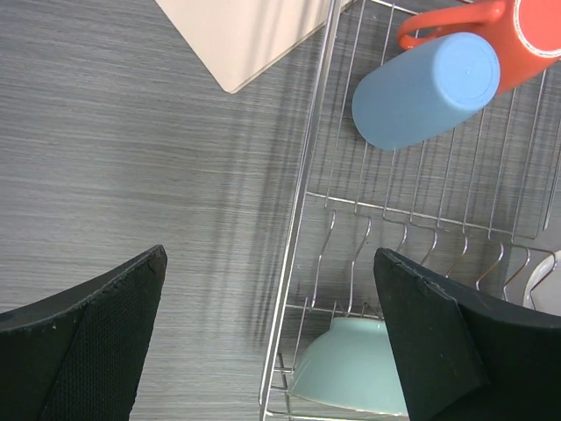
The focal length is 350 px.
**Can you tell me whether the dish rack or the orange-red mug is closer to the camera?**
the orange-red mug

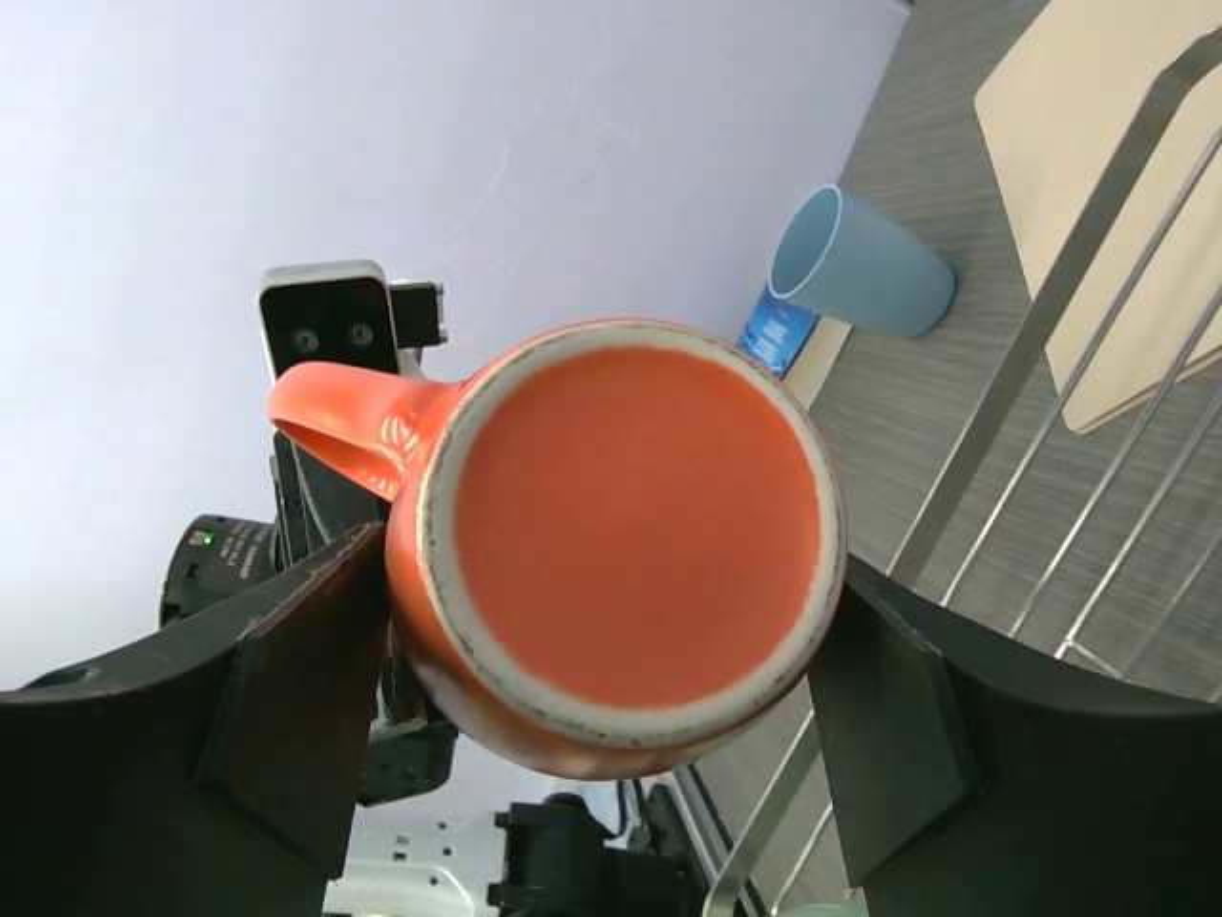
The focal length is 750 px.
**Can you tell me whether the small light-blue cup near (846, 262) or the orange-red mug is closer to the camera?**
the orange-red mug

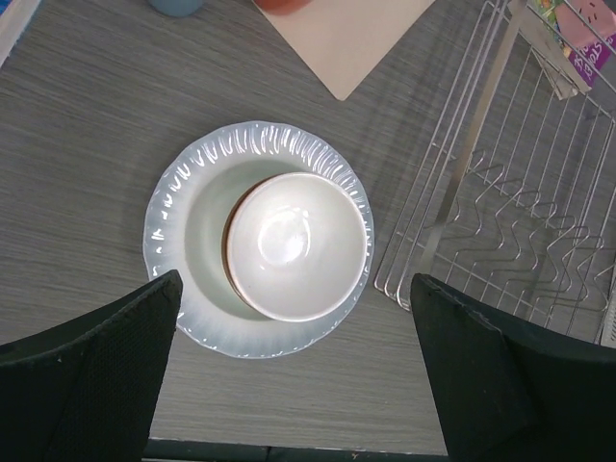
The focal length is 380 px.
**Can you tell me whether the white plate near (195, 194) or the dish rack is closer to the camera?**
the white plate

